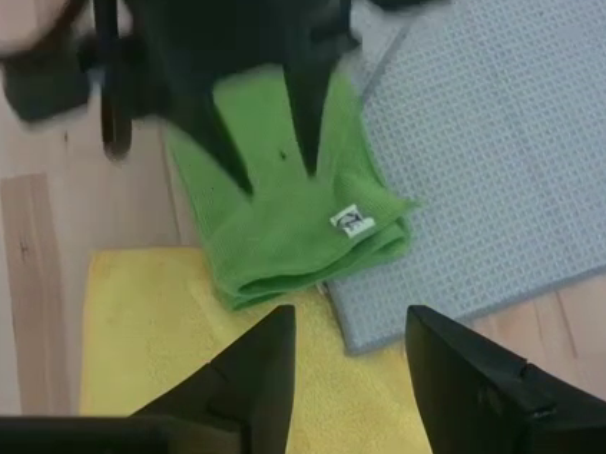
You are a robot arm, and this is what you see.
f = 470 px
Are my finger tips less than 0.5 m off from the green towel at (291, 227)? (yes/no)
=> Yes.
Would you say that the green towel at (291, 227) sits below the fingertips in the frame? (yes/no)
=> No.
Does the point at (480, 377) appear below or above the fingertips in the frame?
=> Below.
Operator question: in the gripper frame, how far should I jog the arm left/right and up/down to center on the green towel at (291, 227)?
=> Left: 0.022 m, then down: 0.048 m.
